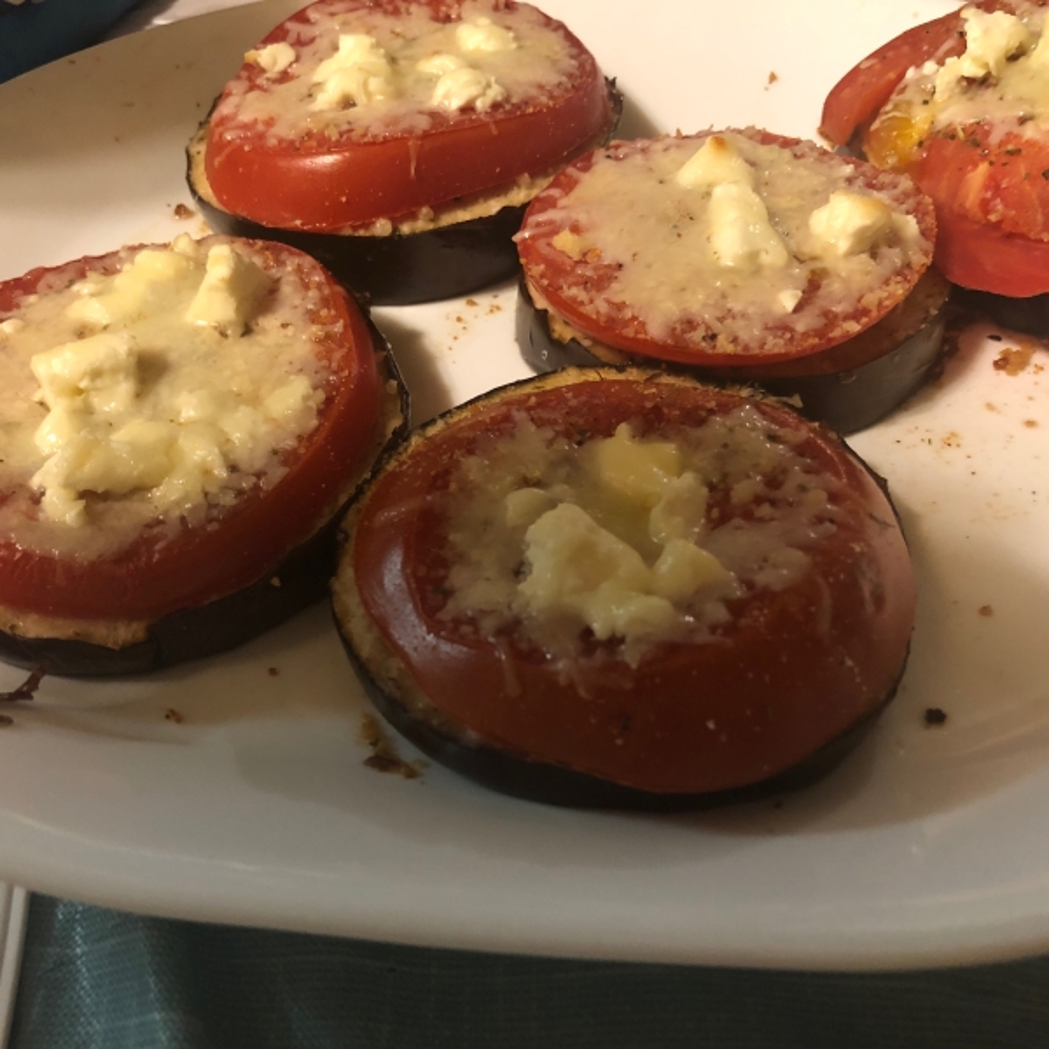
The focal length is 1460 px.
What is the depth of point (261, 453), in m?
0.233
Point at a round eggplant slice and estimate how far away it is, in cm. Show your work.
Location: (626, 593)
Edges: (338, 572), (910, 609)
Size in the image = sqrt((910 - 338)^2 + (609 - 572)^2) = 573 px
True size ≈ 8.2 cm
Distance = focal length * true size / size in the image = 1460 * 8.2 / 573 = 20.9 cm
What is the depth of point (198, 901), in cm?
19.0
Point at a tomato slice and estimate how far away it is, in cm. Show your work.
Location: (672, 684)
Edges: (352, 553), (903, 658)
Size in the image = sqrt((903 - 352)^2 + (658 - 553)^2) = 561 px
True size ≈ 7.8 cm
Distance = focal length * true size / size in the image = 1460 * 7.8 / 561 = 20.3 cm
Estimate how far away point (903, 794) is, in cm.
21.3
